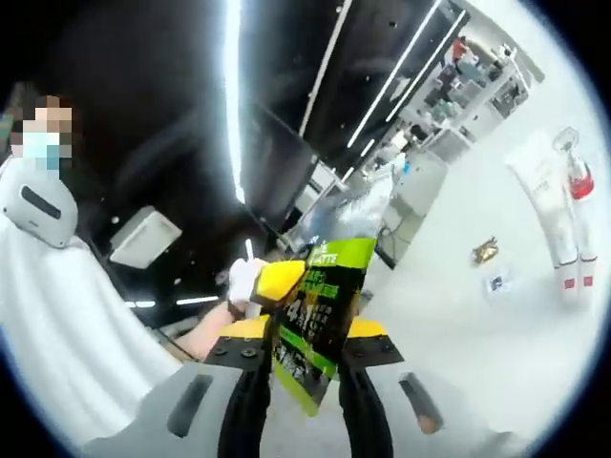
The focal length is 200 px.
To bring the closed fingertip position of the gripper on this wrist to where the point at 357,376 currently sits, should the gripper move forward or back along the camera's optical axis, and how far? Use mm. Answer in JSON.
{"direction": "back", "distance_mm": 68}

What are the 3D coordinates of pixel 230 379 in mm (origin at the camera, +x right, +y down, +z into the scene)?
(-26, 54, 55)

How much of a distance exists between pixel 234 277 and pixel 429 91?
5256 millimetres

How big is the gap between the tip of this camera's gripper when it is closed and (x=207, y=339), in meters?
0.204

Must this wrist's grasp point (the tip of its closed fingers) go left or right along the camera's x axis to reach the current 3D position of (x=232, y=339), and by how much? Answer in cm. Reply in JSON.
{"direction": "left", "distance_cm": 4.6}

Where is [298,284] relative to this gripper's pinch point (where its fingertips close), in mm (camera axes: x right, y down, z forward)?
(-14, -17, 8)

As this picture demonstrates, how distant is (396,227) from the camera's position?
350.4 centimetres

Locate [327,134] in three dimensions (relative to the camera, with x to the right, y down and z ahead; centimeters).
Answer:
(56.9, -217.8, 421.8)

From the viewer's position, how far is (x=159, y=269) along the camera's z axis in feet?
10.626

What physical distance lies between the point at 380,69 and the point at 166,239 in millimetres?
5183

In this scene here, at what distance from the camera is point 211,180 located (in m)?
2.814

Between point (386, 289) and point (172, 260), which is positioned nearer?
point (386, 289)

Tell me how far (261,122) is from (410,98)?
4.786m

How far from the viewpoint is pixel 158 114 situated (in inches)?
54.85

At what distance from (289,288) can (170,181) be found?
2.760 m

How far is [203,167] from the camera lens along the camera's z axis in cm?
248.9

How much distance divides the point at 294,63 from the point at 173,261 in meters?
4.081

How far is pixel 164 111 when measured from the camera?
4.692 ft

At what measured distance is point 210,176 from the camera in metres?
2.719

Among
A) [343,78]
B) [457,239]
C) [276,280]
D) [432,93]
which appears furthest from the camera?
[432,93]

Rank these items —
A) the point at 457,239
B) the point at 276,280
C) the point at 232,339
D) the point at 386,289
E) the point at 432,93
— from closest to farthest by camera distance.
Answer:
the point at 232,339, the point at 276,280, the point at 457,239, the point at 386,289, the point at 432,93

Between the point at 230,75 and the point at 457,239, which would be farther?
the point at 230,75

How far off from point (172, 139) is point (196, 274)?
145.73 inches

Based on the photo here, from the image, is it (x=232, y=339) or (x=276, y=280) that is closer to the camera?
(x=232, y=339)

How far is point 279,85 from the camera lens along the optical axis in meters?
2.295

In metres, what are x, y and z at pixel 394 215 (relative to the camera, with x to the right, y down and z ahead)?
(1.677, -0.267, 3.426)

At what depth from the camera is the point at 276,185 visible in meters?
0.807
